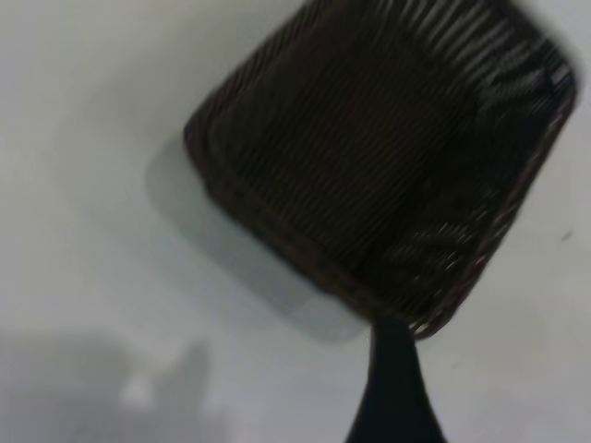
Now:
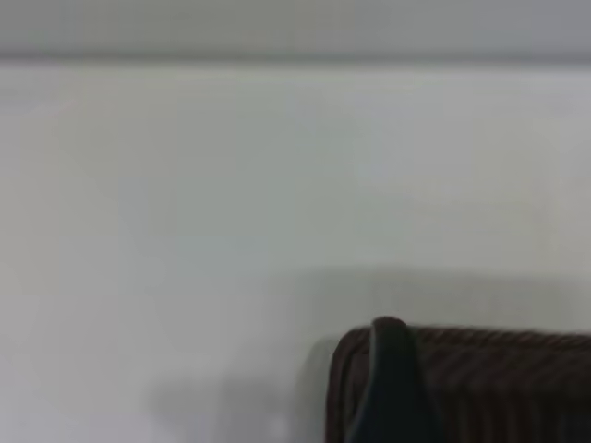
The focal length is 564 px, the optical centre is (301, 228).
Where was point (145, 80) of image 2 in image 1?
out of view
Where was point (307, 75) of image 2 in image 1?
out of view
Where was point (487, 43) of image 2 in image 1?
out of view
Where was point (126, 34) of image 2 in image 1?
out of view
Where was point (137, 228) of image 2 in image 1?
out of view
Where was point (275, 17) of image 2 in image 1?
out of view
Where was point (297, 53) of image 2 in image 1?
out of view
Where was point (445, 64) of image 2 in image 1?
out of view
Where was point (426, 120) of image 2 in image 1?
out of view
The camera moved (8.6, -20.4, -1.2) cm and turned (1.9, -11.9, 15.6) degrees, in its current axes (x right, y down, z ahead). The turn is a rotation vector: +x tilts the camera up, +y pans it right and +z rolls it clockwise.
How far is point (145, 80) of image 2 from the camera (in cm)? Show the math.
In image 1: out of view, so can't triangulate
Depth ≈ 52.7 cm
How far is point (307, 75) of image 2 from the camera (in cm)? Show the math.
In image 1: out of view, so can't triangulate
Depth ≈ 54.3 cm
